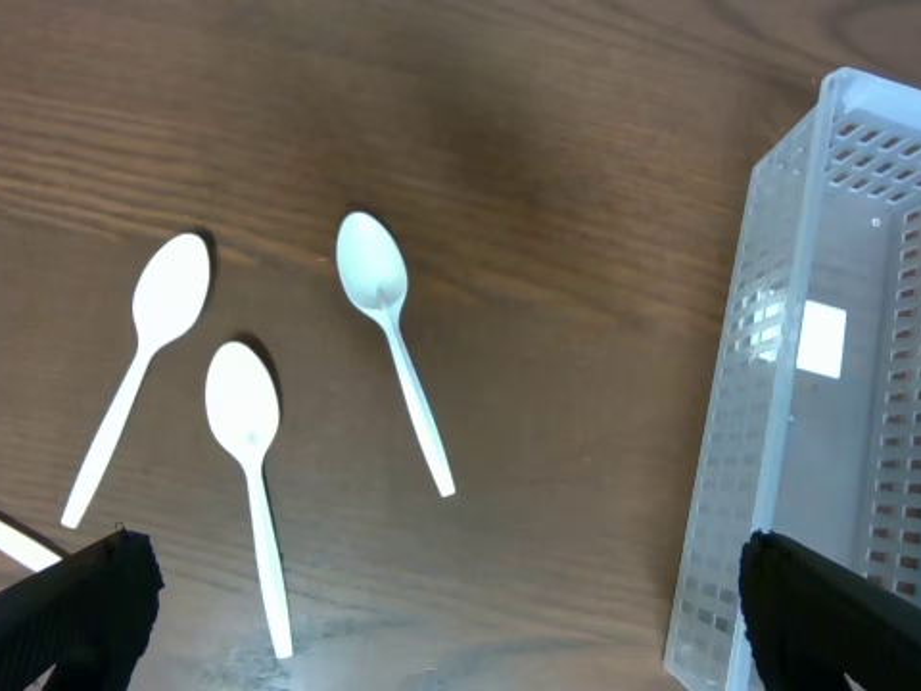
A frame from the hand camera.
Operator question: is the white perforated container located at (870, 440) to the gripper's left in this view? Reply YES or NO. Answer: NO
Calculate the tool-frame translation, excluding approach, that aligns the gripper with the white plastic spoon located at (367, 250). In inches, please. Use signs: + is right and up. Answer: -1.7, -1.4
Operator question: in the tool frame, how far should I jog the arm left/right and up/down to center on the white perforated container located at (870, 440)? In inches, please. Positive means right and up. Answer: 10.4, -5.8
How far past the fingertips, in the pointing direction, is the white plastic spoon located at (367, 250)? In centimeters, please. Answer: 27.9
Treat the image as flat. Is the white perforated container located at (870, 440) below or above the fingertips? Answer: above
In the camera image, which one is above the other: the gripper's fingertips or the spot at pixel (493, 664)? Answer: the gripper's fingertips
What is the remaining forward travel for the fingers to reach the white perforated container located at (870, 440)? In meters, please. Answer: 0.248
